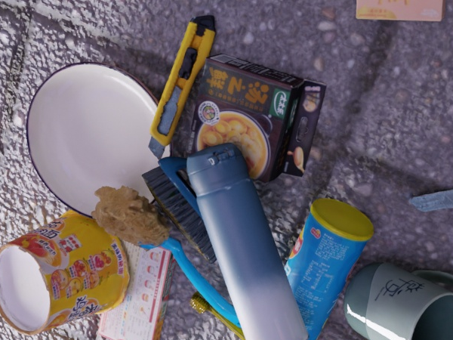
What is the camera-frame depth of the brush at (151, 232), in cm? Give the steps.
Edge pixels: (92, 213), (239, 321)
True span across the view ≈ 20.9 cm
Apparent span = sqrt((239 - 92)^2 + (321 - 213)^2) = 182 px
Focal length ≈ 690 px
Distance = focal length * true span / apparent span = 690 * 20.9 / 182 = 79.2 cm
